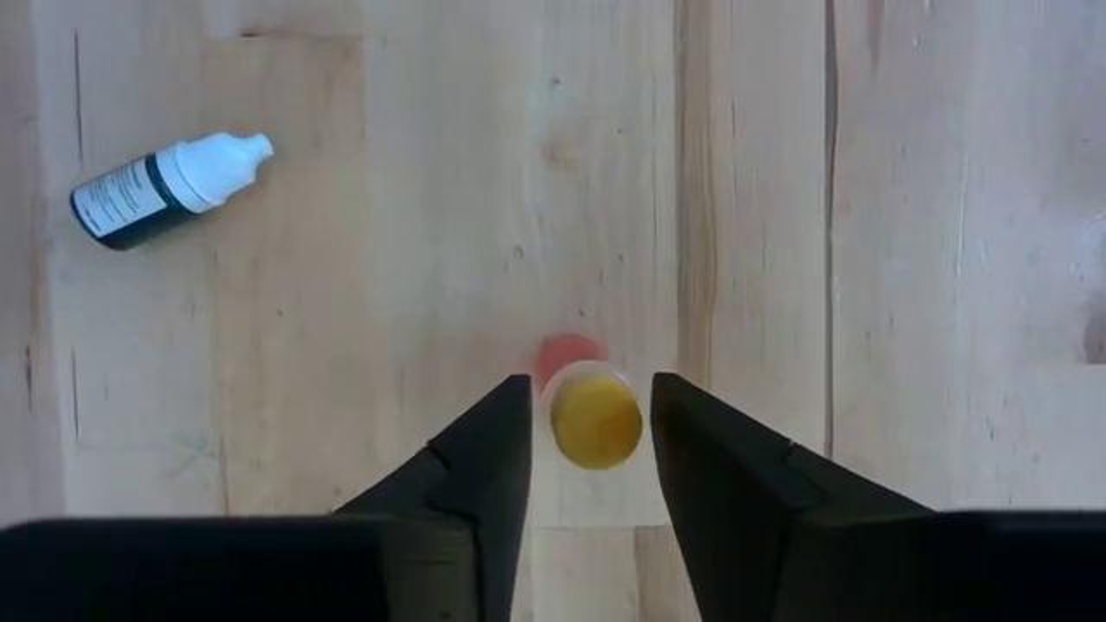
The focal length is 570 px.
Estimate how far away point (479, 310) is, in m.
0.162
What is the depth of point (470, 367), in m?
0.163
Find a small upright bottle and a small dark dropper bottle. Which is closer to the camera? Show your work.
Small upright bottle: pixel (597, 420), depth ≈ 9.9 cm
Small dark dropper bottle: pixel (165, 180), depth ≈ 14.0 cm
Compare the depths: 9.9 < 14.0
Answer: small upright bottle
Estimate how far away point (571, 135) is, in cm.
16.0
